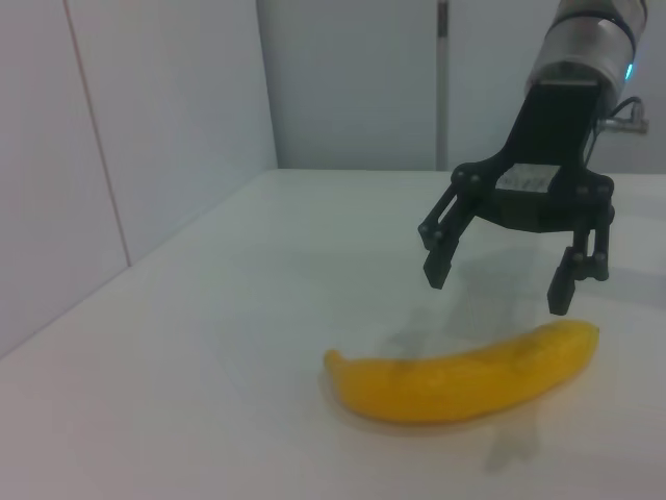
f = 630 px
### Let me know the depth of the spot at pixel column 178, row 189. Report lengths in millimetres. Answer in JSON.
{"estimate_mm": 691}

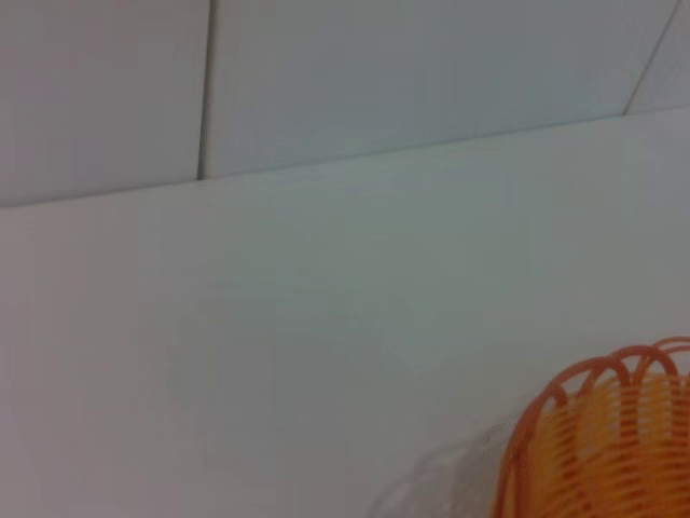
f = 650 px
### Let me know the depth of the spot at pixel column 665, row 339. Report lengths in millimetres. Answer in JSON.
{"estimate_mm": 333}

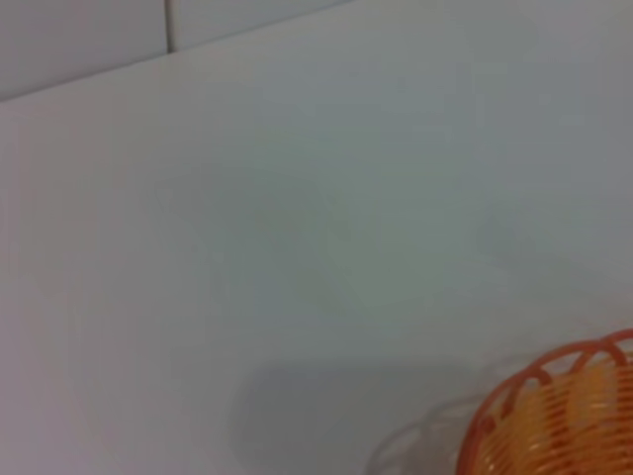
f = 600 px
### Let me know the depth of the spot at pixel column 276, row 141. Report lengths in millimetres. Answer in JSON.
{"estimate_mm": 340}

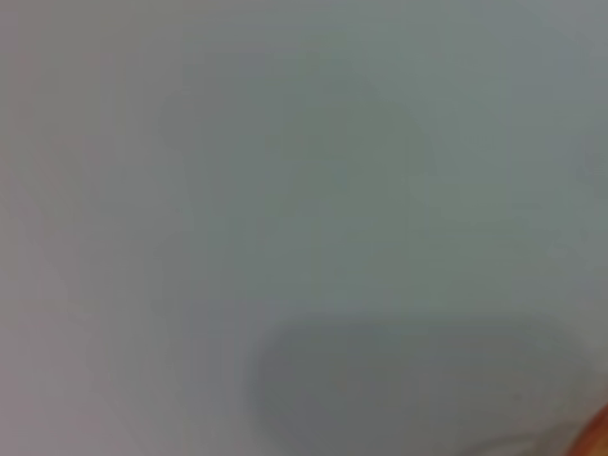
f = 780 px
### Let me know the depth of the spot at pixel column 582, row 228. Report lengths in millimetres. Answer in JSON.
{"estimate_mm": 279}

